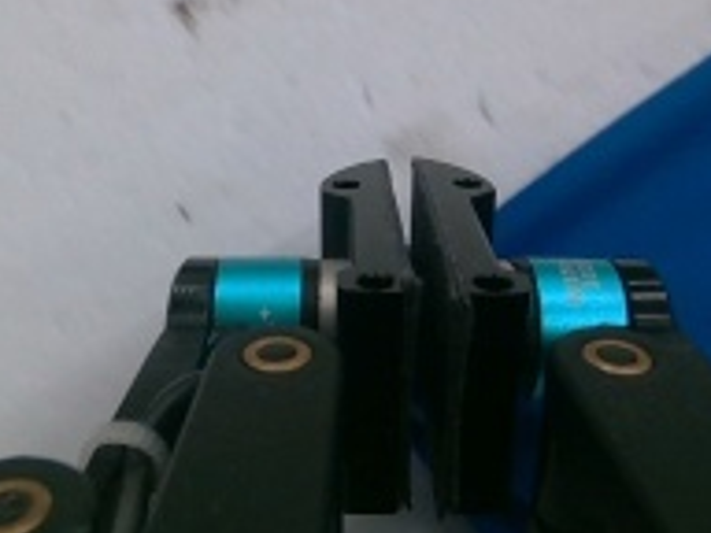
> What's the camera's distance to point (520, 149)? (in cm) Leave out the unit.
13.8
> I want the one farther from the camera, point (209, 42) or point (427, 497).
point (209, 42)
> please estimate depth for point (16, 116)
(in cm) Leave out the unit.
13.5
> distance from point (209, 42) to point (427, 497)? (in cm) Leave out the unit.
9.0
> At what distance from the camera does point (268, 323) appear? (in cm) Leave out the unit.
8.7
